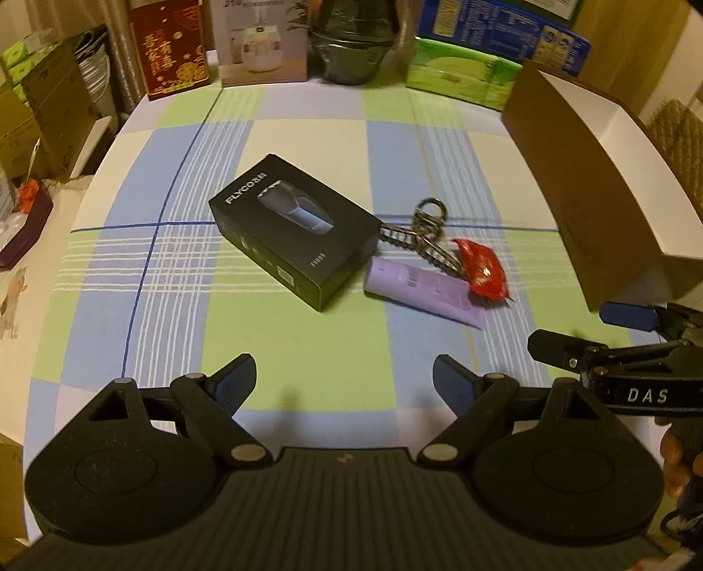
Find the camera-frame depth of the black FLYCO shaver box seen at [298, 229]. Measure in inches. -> 9.7 in
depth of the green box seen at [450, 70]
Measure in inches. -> 15.8 in
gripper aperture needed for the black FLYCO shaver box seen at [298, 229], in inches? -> 3.4 in
